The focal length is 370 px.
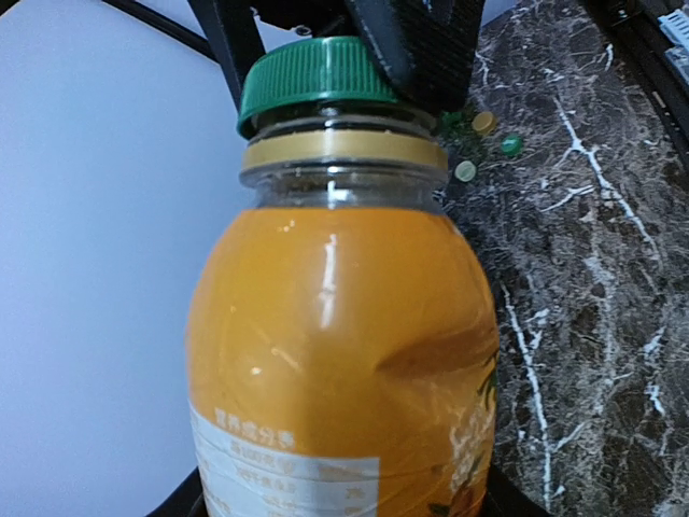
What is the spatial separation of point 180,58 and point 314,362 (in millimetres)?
988

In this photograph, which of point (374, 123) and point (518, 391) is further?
point (518, 391)

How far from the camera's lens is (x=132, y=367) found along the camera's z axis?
1.819ft

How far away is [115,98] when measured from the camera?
0.651 meters

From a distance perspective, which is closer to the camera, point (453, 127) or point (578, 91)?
point (578, 91)

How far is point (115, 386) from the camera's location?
0.525 m

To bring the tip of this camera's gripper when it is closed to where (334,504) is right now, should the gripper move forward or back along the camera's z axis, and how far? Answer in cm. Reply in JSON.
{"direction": "back", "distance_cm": 4.8}

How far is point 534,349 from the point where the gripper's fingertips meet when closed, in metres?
0.315

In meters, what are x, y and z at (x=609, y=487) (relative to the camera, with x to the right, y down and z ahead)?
(0.233, 0.193, 0.211)

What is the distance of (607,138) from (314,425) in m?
0.463

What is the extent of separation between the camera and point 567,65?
412 mm

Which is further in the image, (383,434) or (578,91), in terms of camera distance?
(578,91)

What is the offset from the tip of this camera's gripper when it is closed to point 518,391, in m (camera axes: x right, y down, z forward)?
(0.183, 0.079, 0.235)

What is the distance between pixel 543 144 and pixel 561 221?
0.397 feet

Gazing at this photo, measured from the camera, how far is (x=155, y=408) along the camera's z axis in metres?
0.557

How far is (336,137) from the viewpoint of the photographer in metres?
0.058

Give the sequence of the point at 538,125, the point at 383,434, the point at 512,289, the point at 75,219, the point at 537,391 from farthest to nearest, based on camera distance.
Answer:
the point at 75,219 > the point at 538,125 > the point at 512,289 > the point at 537,391 > the point at 383,434

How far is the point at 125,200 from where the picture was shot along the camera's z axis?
625mm

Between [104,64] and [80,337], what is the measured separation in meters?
0.599

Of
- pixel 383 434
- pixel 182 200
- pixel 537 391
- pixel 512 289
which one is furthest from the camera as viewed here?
pixel 182 200

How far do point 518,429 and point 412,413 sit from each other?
13.55 inches

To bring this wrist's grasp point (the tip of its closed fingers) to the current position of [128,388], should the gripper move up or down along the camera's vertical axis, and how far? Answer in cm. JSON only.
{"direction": "down", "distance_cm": 16.5}

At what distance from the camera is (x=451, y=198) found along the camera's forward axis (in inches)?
20.41

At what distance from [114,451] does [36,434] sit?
0.140 m

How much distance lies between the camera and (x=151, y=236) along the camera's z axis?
642 mm

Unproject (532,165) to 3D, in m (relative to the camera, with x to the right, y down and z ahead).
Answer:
(0.253, -0.122, 0.419)

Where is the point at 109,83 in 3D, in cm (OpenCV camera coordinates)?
(-50.0, -39.0, 64.7)
